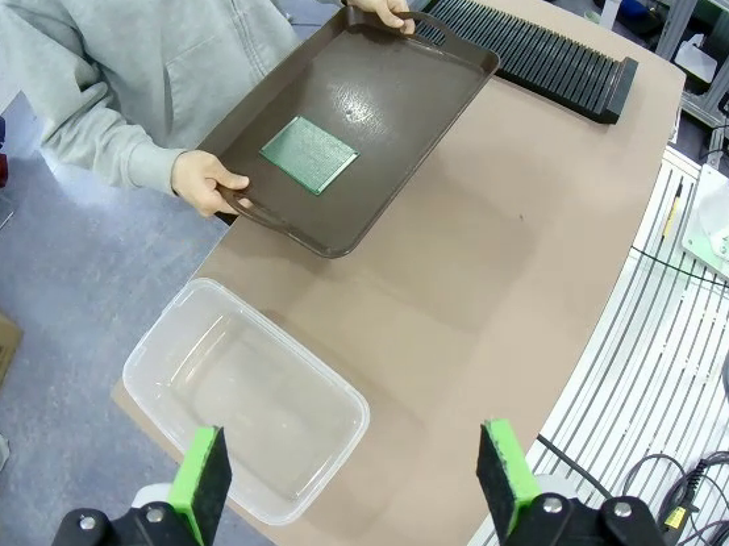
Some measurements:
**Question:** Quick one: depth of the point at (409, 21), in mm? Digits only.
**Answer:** 667

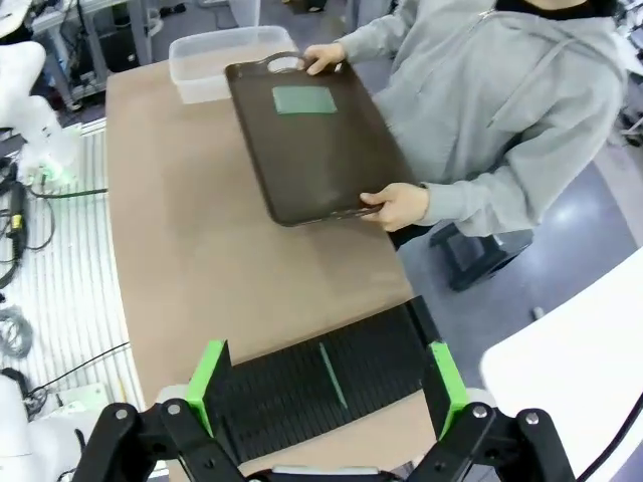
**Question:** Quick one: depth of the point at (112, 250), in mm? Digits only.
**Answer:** 816

